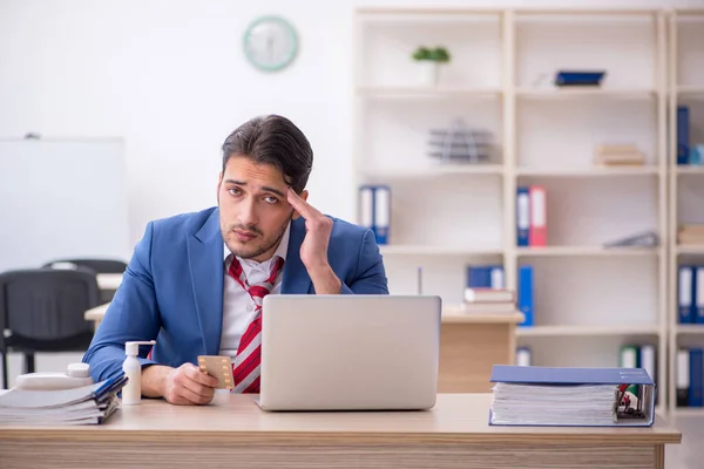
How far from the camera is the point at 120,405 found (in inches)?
82.3

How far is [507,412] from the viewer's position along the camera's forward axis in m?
1.89

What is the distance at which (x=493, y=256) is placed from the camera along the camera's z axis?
5.91 metres

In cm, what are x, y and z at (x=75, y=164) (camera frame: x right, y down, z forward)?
(-160, -40, 578)

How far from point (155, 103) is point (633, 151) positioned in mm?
2766

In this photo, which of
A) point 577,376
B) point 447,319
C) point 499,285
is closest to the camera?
point 577,376

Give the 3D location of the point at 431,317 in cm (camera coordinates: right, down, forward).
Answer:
(15, 16, 195)

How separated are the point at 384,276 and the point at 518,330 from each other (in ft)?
10.1

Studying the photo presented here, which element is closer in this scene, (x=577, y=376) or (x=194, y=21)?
(x=577, y=376)

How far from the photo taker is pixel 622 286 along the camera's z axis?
19.3ft

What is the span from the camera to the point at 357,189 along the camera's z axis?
5609mm

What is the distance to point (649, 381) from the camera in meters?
1.89

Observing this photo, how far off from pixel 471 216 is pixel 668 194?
1120 millimetres

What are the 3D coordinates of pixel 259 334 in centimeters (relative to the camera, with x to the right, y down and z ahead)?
(-22, 24, 239)

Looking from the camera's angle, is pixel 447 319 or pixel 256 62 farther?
pixel 256 62

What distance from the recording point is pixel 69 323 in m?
4.96

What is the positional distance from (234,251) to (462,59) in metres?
3.75

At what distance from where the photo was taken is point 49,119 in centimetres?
589

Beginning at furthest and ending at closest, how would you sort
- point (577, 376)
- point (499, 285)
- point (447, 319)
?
point (499, 285)
point (447, 319)
point (577, 376)

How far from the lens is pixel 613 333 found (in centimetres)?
561

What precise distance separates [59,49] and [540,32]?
2.82m

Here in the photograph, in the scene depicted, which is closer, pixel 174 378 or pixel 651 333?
pixel 174 378

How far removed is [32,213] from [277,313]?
14.2ft
